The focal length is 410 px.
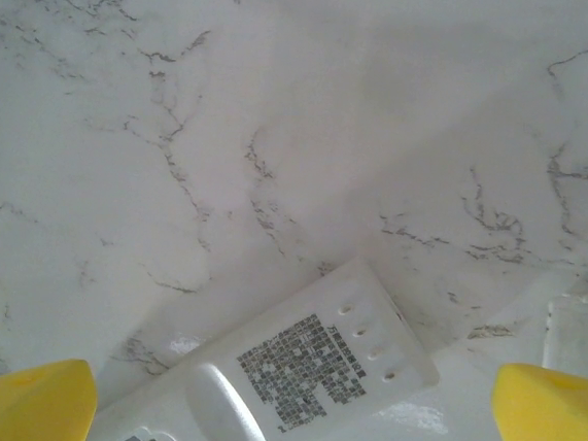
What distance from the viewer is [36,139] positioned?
0.586 feet

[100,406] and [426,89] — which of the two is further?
[100,406]

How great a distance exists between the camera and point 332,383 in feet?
0.45

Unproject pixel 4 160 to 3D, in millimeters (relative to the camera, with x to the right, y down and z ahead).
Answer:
(-133, -28, 185)

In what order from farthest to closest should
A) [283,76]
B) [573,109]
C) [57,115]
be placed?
[57,115] > [283,76] > [573,109]

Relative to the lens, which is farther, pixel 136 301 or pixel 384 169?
pixel 136 301

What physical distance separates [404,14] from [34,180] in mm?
169

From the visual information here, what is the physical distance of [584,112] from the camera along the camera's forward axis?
4.86 inches

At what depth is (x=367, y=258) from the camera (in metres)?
0.15

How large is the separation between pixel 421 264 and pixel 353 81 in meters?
0.07

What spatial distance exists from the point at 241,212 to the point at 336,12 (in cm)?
7.8

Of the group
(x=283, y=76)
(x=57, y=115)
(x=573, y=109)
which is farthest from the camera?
(x=57, y=115)

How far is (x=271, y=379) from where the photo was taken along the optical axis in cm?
14.1

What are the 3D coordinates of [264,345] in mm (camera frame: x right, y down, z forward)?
(-10, 44, 140)

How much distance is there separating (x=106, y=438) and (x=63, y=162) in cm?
11.8

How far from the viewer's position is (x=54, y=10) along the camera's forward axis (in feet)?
0.55

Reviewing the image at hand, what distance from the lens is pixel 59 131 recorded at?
0.17 meters

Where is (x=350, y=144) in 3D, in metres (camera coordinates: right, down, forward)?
(0.020, -0.027, 0.143)

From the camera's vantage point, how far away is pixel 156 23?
0.16 m

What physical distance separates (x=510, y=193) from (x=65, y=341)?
0.652 feet

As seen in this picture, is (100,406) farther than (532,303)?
Yes

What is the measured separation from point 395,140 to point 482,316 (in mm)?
67

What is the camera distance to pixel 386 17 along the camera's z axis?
135mm
